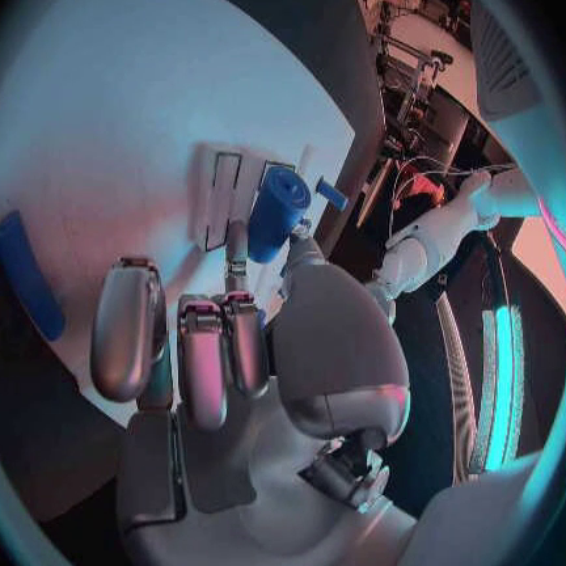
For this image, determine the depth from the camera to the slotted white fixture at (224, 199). Looks like 3.9in.
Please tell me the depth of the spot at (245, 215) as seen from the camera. About 4.7in.
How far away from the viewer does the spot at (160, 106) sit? 2.0in from the camera.
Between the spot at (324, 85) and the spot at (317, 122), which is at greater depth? Probably the spot at (317, 122).
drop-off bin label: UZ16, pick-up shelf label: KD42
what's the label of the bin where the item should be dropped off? the drop-off bin is labelled UZ16.
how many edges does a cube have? a cube has 12 edges.
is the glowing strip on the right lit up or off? it's lit up, shining a bright cyan.
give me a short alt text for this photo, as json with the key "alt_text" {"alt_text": "wrist camera view of a grey robot hand reaching over a pale table with blue objects on it"}
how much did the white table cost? there's no way to tell what the table cost from a photo.
